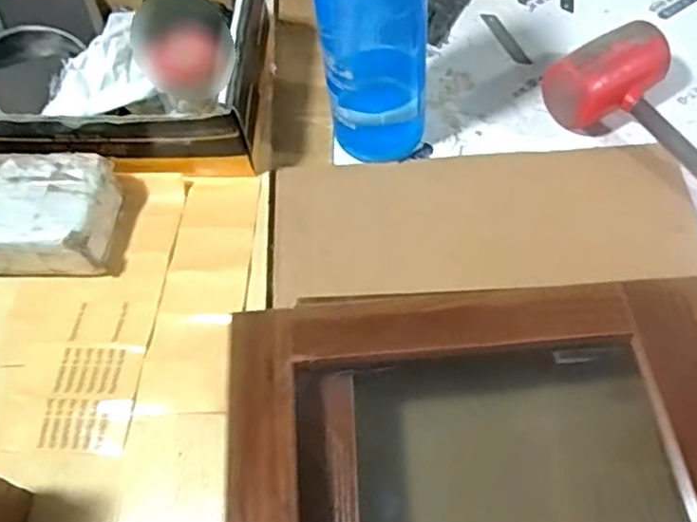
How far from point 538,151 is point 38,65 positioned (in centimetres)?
53.5

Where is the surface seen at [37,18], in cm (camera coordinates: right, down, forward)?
(-33.5, -26.0, 76.2)

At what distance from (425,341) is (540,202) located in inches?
10.62

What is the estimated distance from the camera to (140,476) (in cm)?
54.0

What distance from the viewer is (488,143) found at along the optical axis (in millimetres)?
728

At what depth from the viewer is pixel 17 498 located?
0.524 meters

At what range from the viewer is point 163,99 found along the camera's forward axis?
69.2 cm

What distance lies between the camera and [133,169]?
705 mm

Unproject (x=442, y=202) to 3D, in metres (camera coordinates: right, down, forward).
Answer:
(0.102, -0.061, 0.690)

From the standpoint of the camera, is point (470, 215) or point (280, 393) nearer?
point (280, 393)

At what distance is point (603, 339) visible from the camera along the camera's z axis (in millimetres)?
470

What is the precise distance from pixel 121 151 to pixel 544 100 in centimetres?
46.6

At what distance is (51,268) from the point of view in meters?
0.635

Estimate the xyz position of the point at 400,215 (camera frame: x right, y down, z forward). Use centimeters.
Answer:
(5.7, -4.6, 68.7)

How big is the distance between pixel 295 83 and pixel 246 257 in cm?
28.4

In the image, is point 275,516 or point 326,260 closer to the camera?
point 275,516

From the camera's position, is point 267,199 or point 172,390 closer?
point 172,390

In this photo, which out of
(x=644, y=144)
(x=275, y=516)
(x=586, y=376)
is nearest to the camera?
(x=275, y=516)

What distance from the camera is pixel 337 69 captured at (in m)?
0.632

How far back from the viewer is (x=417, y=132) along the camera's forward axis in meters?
0.711

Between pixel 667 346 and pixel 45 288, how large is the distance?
1.866 ft

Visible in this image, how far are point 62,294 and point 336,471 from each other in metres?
0.350

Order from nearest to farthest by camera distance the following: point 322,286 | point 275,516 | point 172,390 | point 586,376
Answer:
point 275,516, point 586,376, point 172,390, point 322,286
